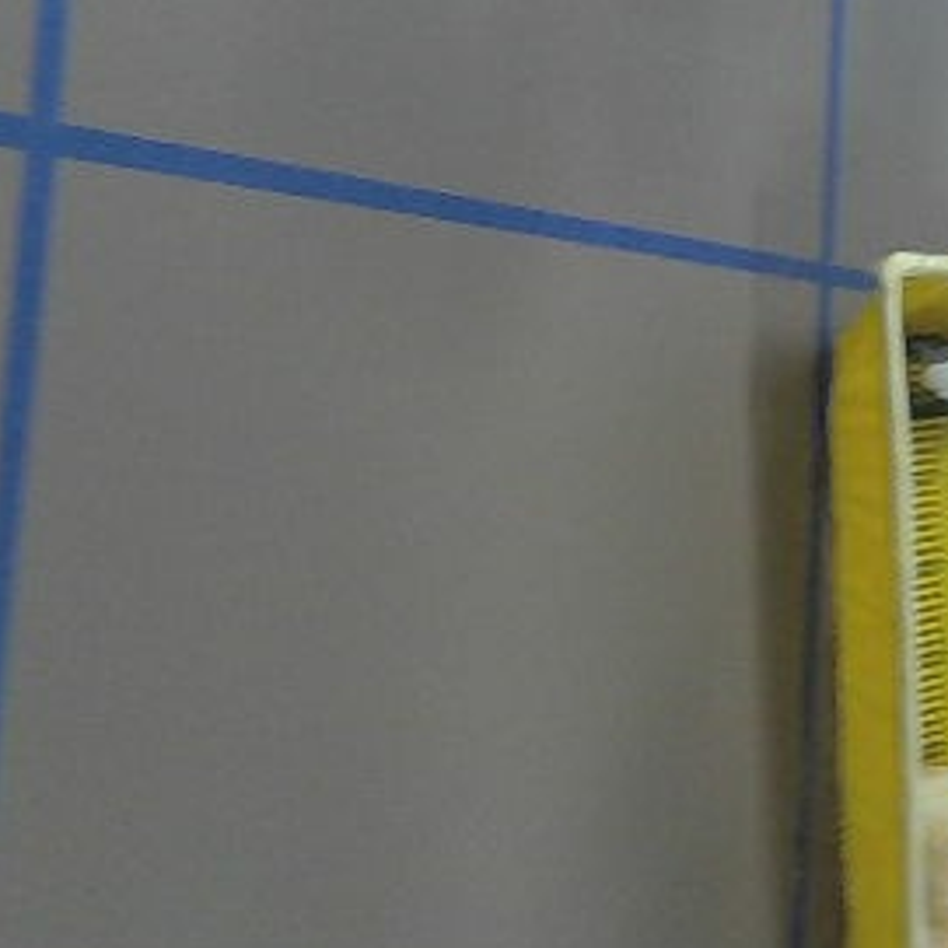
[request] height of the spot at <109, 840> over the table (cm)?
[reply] 0.0 centimeters
